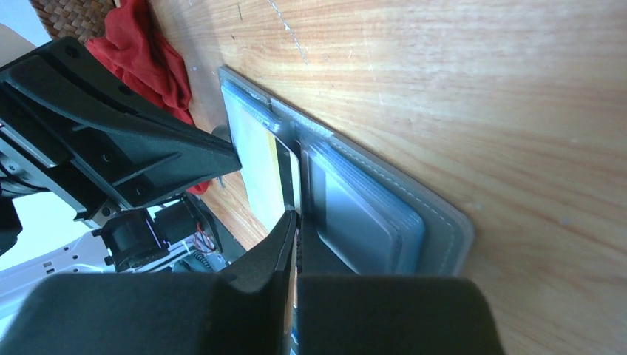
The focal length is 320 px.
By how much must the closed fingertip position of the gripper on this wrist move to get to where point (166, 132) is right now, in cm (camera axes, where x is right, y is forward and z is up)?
(-8.0, 4.0, 4.5)

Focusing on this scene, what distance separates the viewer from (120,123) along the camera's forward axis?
0.179 meters

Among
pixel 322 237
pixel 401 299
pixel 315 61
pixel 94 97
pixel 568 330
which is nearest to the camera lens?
pixel 401 299

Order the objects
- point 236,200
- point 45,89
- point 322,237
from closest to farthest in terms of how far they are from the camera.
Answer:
point 322,237 → point 45,89 → point 236,200

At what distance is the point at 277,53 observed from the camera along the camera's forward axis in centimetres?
12.9

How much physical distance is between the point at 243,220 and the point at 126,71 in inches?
7.29

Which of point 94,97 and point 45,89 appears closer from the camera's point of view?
point 45,89

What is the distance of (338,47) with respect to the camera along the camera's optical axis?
0.099 meters

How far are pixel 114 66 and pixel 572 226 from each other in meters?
0.376

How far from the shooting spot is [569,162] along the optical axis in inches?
2.38

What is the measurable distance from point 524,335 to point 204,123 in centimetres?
26.0

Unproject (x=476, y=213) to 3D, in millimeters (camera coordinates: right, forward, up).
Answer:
(44, 83, -10)

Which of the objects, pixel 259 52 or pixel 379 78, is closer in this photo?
pixel 379 78

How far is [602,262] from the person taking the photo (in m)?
0.063

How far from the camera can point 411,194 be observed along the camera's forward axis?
94 millimetres

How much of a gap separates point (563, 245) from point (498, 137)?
0.027 metres

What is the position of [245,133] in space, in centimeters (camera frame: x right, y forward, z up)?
(-3.4, 17.0, 2.3)

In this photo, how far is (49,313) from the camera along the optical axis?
0.102 feet

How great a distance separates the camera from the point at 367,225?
4.11 inches

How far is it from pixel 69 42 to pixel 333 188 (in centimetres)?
18.2

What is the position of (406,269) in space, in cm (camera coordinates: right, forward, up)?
(2.9, 9.7, -2.9)

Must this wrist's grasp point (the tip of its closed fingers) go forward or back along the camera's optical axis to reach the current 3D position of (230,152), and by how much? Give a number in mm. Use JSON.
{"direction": "forward", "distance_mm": 50}

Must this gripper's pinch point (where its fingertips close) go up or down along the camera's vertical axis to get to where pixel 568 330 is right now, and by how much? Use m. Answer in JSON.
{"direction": "down", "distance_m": 0.018}

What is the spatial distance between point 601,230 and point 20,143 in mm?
239

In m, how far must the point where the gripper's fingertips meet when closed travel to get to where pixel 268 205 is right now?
0.040

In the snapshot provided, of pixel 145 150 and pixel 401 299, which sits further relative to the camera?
pixel 145 150

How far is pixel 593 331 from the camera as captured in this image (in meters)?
0.071
